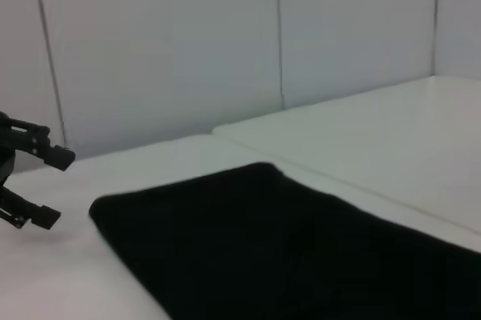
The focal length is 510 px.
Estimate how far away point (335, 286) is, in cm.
38.8
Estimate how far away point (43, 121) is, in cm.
76.5
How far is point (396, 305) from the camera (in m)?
0.361
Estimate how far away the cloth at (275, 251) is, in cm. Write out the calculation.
Physical size ~ 30.0 cm
Endpoints: (115, 251), (471, 251)
Size in the image = 471 - 115 = 356 px
Distance = focal length * physical size / size in the image = 510 * 30.0 / 356 = 43.0 cm
